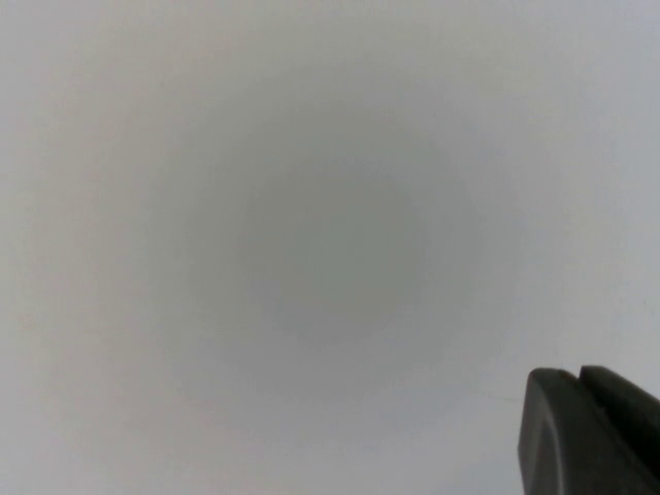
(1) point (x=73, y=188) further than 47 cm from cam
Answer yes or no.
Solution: no
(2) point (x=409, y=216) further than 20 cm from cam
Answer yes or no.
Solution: yes
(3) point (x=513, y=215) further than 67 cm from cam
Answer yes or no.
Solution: no
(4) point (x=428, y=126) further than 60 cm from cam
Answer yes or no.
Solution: no
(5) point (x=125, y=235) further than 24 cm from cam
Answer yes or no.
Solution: yes
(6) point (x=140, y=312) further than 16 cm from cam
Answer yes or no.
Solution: yes
